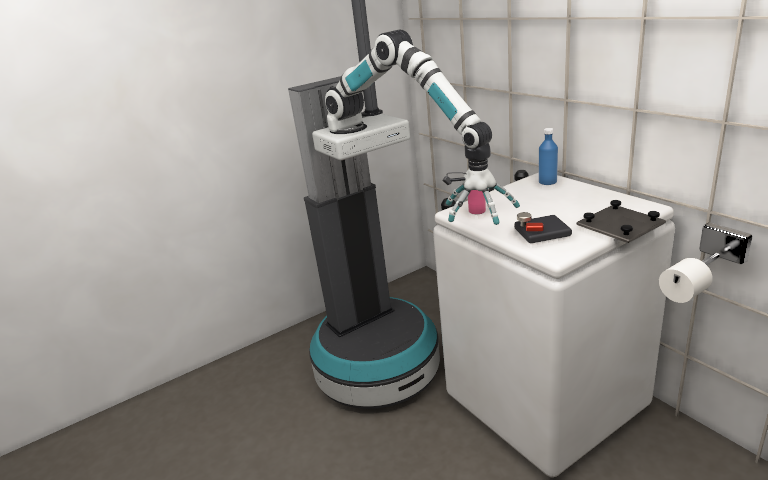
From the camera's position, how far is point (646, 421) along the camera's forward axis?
2190 mm

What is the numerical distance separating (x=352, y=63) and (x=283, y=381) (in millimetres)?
1638

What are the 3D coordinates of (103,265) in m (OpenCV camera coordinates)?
(-1.251, 0.114, 2.426)

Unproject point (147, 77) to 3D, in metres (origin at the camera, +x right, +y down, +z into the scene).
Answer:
(-0.994, -0.683, 2.286)

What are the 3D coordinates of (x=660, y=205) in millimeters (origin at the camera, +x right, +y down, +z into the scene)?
(962, -120, 1892)

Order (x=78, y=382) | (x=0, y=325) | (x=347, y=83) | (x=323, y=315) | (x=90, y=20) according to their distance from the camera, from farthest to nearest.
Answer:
(x=323, y=315) → (x=78, y=382) → (x=0, y=325) → (x=90, y=20) → (x=347, y=83)

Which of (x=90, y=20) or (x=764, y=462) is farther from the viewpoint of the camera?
(x=90, y=20)

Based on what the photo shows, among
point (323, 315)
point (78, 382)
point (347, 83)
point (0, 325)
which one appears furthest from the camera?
point (323, 315)

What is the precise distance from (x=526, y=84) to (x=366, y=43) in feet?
2.33

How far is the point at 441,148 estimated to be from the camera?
2.97m

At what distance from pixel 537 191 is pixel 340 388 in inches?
46.28

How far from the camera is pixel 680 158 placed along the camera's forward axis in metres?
1.86

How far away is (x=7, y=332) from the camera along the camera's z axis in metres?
2.30

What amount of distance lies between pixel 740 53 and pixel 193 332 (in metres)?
2.54

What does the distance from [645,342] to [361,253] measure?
1195 mm

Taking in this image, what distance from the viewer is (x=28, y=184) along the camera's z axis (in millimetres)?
2171

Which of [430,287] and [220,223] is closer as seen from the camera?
[220,223]

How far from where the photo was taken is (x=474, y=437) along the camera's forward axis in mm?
2220

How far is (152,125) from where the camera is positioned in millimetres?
2355

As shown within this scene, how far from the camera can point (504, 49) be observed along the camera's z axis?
2.35 meters

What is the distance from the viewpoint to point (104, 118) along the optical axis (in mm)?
2246

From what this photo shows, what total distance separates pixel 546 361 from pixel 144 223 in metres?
1.82

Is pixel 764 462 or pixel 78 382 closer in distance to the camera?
pixel 764 462
